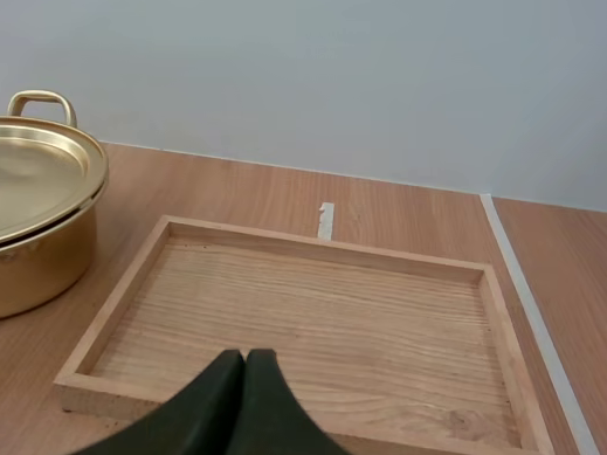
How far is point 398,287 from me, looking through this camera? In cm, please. 33.9 cm
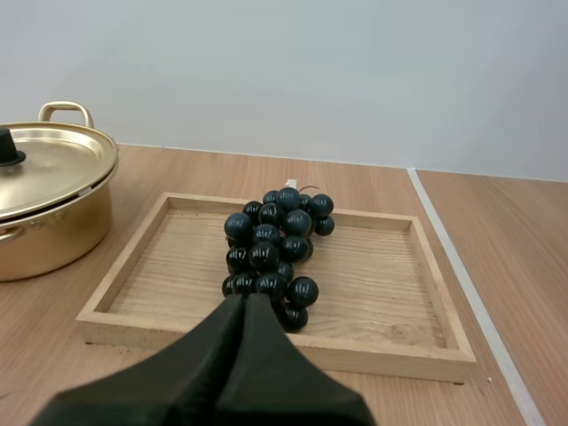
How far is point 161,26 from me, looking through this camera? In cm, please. 39.6 cm
